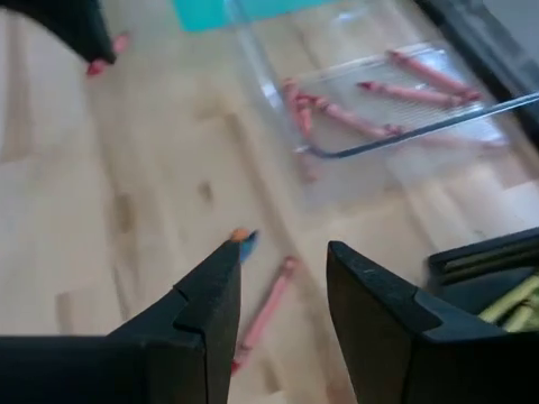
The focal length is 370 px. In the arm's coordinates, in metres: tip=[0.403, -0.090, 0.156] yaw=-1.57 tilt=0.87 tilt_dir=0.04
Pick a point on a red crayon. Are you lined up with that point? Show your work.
Red crayon: pixel (441, 80)
Going straight down, the gripper lands at: (280, 339)
Error right in the picture: about 0.155 m
Error up in the picture: about 0.221 m
Picture right, in the arm's axes = (cos(yaw), sin(yaw)) = (cos(-1.57), sin(-1.57)) = (0.001, -1.000)
Picture up, in the arm's axes = (-sin(yaw), cos(yaw)) = (1.000, 0.001)
Move = error right * picture right + error up * picture up = 0.155 * (0.001, -1.000) + 0.221 * (1.000, 0.001) = (0.221, -0.155) m
Target = tip + move = (0.403, -0.090) + (0.221, -0.155) = (0.624, -0.245) m
Length of the move = sqrt(0.221^2 + (-0.155)^2) = 0.270 m
Lined up (within 0.02 m)? 0.270 >= 0.02, so no
